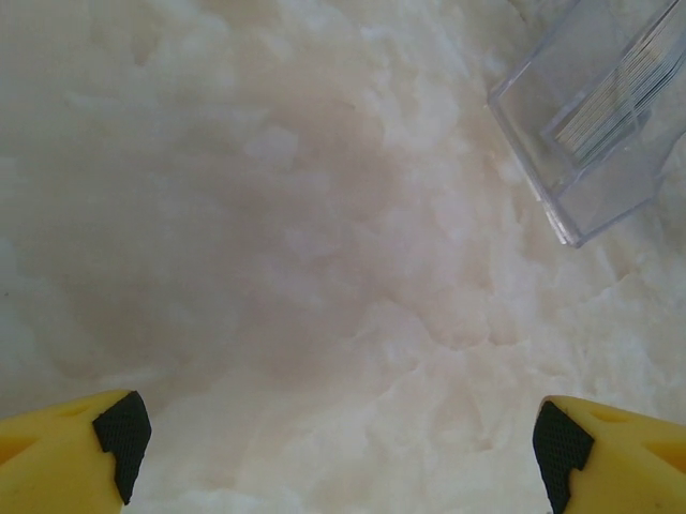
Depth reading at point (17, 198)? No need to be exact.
~106mm.
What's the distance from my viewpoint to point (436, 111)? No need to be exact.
~193mm.
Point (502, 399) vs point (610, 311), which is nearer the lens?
Point (502, 399).
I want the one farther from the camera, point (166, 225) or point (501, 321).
Point (501, 321).
